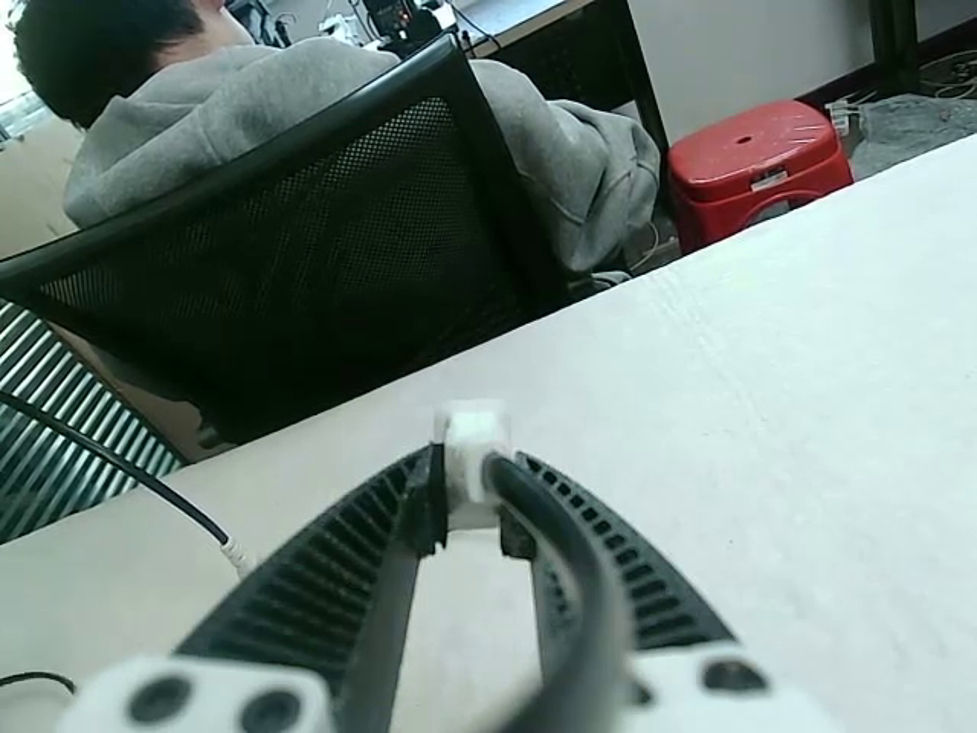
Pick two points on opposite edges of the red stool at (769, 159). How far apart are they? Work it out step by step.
Actual size ~ 23.1 cm
Edges: (671, 201), (836, 131)
Apparent size = sqrt((836 - 671)**2 + (201 - 131)**2) = 179 px
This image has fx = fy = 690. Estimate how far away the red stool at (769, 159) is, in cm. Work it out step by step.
Distance from the camera = focal length * actual size / apparent size = 690 * 23.1 / 179 = 89.0 cm
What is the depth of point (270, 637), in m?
0.09
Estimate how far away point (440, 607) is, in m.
0.33
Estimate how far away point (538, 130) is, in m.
0.55
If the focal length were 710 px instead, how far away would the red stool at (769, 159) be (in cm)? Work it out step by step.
Distance from the camera = focal length * actual size / apparent size = 710 * 23.1 / 179 = 91.6 cm
